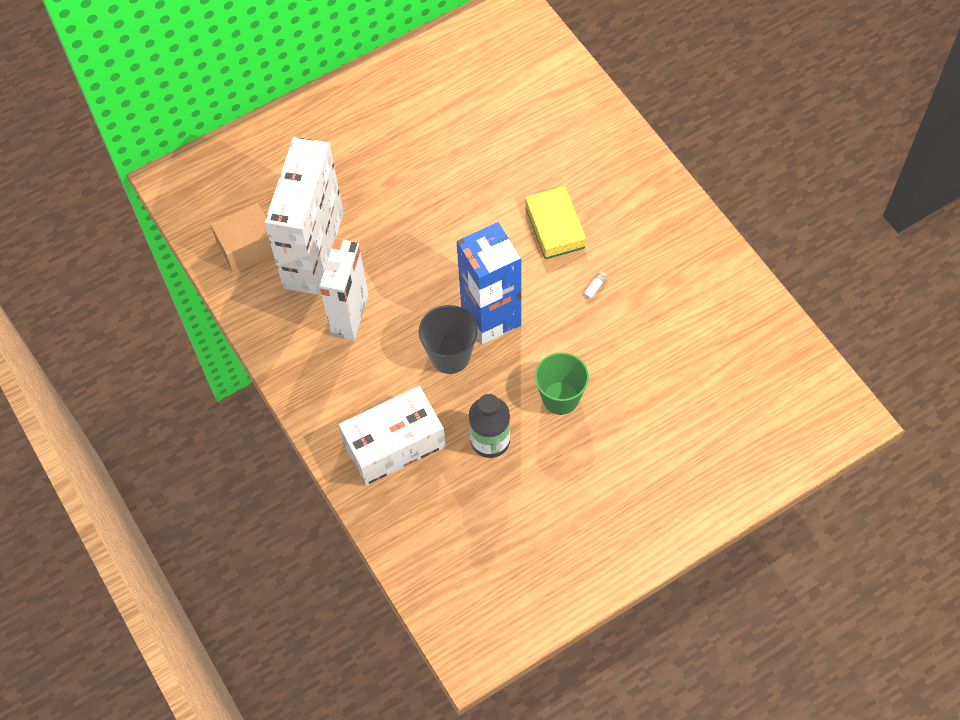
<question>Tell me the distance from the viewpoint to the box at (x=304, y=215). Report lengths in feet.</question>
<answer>around 7.1 ft</answer>
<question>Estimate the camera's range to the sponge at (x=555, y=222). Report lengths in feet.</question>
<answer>around 7.7 ft</answer>
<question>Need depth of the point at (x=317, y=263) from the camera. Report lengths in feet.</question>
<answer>around 7.5 ft</answer>
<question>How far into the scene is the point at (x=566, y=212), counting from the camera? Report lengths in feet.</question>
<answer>around 7.7 ft</answer>
